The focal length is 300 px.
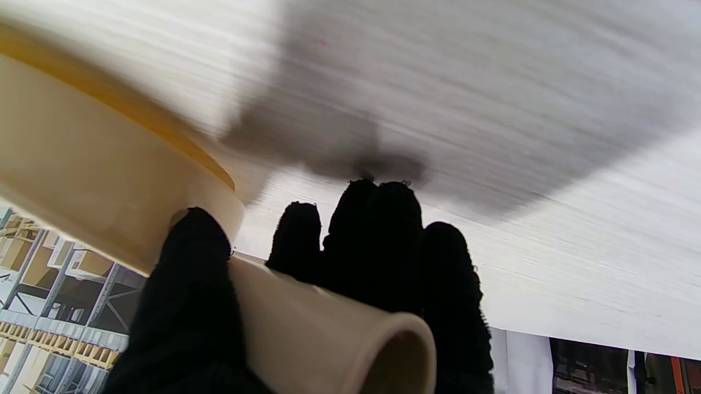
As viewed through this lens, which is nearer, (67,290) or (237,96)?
(237,96)

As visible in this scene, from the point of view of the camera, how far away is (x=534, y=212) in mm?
112

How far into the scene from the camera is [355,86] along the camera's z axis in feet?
0.251

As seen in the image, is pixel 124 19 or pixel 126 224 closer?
pixel 124 19

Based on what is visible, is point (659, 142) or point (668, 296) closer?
point (659, 142)

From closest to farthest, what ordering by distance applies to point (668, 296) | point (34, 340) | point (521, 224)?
point (521, 224)
point (668, 296)
point (34, 340)

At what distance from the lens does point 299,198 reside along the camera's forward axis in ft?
0.571

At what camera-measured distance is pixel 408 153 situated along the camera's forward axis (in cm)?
9.9

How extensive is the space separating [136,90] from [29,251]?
0.861 metres

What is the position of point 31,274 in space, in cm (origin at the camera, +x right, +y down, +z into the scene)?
(-69.0, 16.1, 66.1)

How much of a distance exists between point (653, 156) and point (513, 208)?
4.6 centimetres

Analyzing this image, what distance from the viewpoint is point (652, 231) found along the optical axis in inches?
3.97

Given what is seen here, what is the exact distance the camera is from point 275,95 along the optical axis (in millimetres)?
89

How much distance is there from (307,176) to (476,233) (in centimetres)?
8.8

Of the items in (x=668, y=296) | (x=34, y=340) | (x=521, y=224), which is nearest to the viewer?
(x=521, y=224)

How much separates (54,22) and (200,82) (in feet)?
0.142

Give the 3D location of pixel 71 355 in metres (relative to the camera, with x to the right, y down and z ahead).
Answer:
(-0.573, 0.328, 0.632)

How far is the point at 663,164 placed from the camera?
7.1 centimetres

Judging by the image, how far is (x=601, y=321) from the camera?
0.269 meters

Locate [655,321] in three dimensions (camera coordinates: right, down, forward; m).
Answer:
(0.233, 0.087, 0.214)

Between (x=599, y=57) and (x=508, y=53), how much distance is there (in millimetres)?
15

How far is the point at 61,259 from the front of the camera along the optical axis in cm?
68.7
